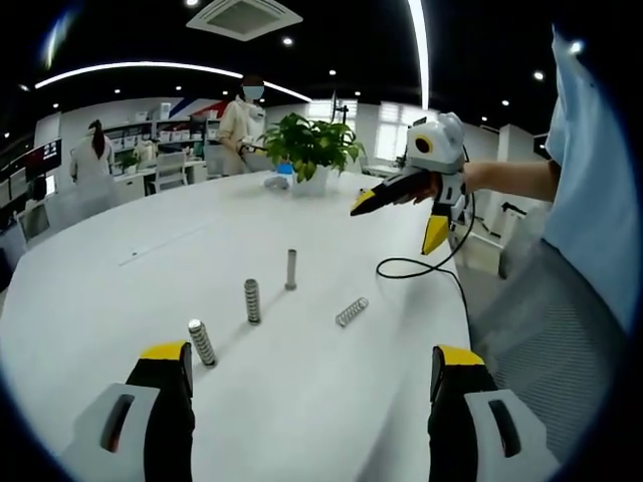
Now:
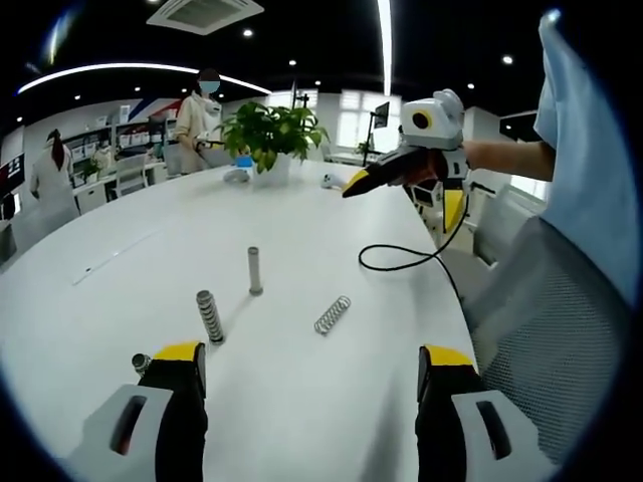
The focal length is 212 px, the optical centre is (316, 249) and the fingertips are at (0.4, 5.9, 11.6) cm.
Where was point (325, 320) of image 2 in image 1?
[345, 315]
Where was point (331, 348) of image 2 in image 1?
[348, 343]
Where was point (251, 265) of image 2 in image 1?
[289, 264]
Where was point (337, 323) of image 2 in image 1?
[355, 320]
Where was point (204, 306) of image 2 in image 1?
[250, 291]
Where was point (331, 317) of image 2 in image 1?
[350, 314]
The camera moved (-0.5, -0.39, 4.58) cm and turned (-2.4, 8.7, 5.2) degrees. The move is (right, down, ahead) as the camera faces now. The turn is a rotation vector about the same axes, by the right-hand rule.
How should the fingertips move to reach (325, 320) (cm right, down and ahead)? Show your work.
Match in image 1: (345, 315)
Lens distortion: small
With the camera's turn undone = (345, 315) rotated by (2.4, -8.7, -5.2) degrees = (318, 303)
Parallax in y = 303 − 320 = -17 px
Pixels from centre = 303 − 249 = 54 px
Depth = (focal length × move down − pixels from centre × move ahead) / parallax = (212 × (-0.39) − 54 × 4.58) / (-17) = (-82.68 − 247.32) / (-17) = -330 / (-17) = 19.4 cm
Right of the camera ≈ 0.8 cm
Down from the camera ≈ 6.8 cm
Offset = (right, down, depth) − fingertips = (0.8, 6.8, 19.4) − (0.4, 5.9, 11.6) = (0.4, 0.9, 7.8) cm
Is that point where the fingertips would close? no
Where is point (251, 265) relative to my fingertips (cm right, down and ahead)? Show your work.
Match in image 1: (289, 264)
Lens distortion: small
With the camera's turn undone = (289, 264) rotated by (2.4, -8.7, -5.2) degrees = (257, 259)
Parallax in x = 257 − 251 = 6 px, too small to triangulate
Depth ≈ 22.0 cm
Right of the camera ≈ -6.9 cm
Down from the camera ≈ 1.7 cm
Offset = (right, down, depth) − fingertips = (-6.9, 1.7, 22.0) − (0.4, 5.9, 11.6) = (-7.3, -4.2, 10.4) cm
Is that point where the fingertips would close? no
